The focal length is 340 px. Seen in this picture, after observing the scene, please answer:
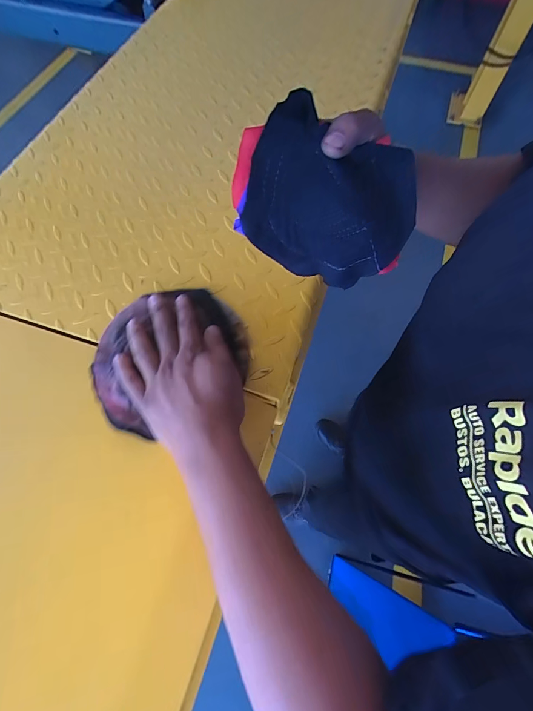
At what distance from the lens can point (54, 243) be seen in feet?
1.474

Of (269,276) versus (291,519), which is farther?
(291,519)

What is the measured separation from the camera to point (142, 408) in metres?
0.333

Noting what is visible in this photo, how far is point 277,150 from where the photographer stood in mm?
254

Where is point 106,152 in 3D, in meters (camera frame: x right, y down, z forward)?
(-0.293, -0.372, 0.629)

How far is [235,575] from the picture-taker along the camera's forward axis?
22.5 cm

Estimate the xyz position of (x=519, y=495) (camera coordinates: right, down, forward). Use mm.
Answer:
(135, 75, 184)

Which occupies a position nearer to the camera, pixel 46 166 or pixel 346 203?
pixel 346 203

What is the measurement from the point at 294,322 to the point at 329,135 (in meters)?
0.185

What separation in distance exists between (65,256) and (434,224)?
17.83 inches

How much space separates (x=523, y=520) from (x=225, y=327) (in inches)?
11.53

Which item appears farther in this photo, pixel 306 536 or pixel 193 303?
pixel 306 536

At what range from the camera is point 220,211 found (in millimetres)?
472

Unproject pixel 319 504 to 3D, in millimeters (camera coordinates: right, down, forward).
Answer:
(191, 537, 1241)

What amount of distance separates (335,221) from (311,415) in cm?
125.4

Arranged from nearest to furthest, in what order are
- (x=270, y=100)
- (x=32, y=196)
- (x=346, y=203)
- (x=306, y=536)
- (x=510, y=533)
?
1. (x=510, y=533)
2. (x=346, y=203)
3. (x=32, y=196)
4. (x=270, y=100)
5. (x=306, y=536)

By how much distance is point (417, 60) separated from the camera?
2.114m

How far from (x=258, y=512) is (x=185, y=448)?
77mm

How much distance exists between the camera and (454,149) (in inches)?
88.70

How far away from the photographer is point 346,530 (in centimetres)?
119.1

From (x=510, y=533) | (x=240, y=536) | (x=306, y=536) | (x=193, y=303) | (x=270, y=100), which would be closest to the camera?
(x=510, y=533)

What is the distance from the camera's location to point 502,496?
0.633 feet

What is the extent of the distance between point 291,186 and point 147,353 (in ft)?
0.674
